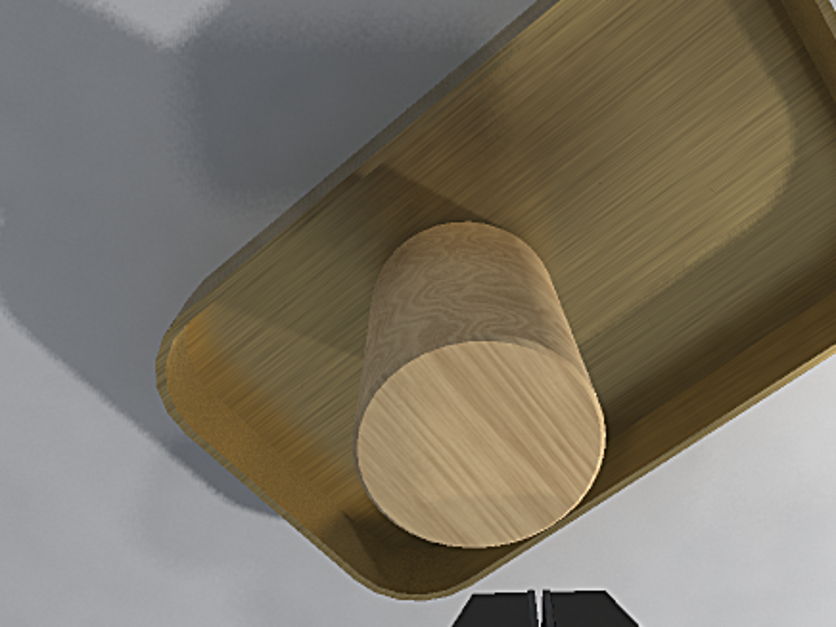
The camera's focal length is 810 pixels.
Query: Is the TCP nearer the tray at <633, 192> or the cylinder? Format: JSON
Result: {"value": "cylinder"}
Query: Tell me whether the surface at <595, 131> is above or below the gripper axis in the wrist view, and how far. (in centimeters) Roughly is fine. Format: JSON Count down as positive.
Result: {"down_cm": -5}
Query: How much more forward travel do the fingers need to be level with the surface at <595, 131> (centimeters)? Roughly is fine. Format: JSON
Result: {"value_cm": 10}
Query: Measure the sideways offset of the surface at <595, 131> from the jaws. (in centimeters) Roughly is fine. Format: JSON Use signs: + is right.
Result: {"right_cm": 2}
